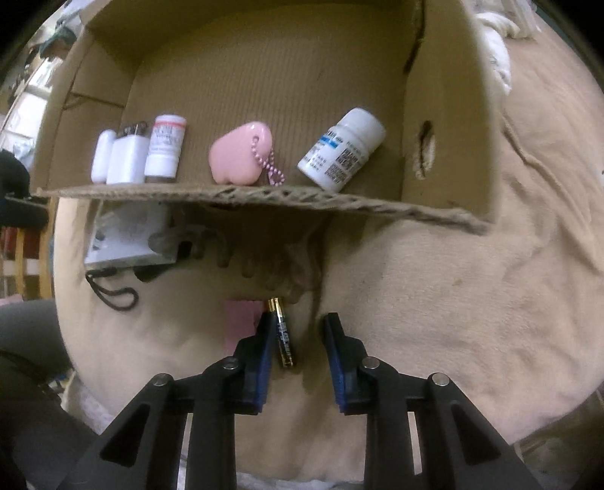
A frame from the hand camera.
how far away is pixel (414, 116) from the camera in this shot
In millimetres, please.
Its depth is about 87 millimeters.
What's the distance to pixel (134, 245) from the camera position in millimetres?
I'd say 122 millimeters.
Of pixel (111, 185) and pixel (356, 70), which sits deeper in the scene?
The more distant is pixel (111, 185).
Please verify whether the lens is less than 160 millimeters from pixel (310, 254).
yes
Checking: how far is pixel (289, 317) from my camera right now in millimetres?
Around 128 millimeters.
